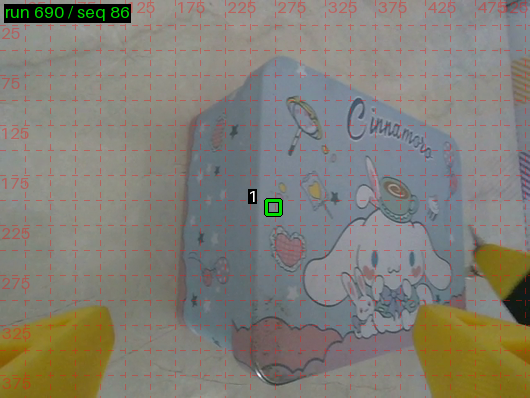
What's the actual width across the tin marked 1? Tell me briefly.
About 12.7 cm, judging by the image.
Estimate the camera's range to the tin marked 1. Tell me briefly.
It's roughly 12.3 cm from the lens.
